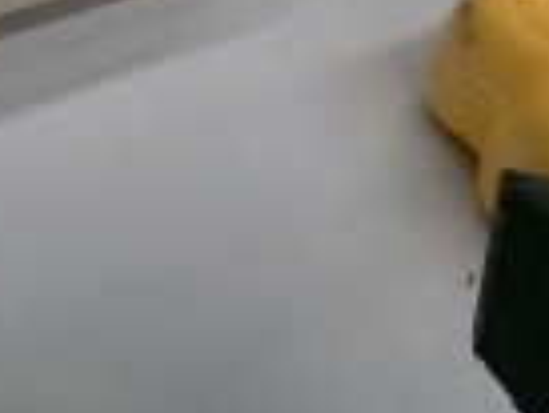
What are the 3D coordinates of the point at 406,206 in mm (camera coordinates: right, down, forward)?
(22, 0, 158)

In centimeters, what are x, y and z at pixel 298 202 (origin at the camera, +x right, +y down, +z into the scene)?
(0.3, -0.1, 15.2)

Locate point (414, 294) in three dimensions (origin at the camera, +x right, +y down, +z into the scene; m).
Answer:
(0.021, 0.014, 0.148)

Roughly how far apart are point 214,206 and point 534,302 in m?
0.064

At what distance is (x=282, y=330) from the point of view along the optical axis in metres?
0.138

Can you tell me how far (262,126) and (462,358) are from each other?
0.051 m

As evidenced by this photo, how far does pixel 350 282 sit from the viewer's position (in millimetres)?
146

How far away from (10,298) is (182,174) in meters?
0.038

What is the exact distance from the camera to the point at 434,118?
0.172m

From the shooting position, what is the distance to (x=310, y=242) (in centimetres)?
14.8

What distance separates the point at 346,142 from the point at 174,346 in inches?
2.09

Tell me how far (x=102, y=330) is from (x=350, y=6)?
3.58 inches

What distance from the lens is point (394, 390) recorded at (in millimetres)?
137

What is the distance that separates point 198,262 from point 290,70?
4.8cm

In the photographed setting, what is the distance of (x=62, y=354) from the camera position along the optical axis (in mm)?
125

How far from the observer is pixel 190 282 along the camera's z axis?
0.452ft

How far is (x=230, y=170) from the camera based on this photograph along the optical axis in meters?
0.152

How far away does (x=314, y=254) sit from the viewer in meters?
0.147
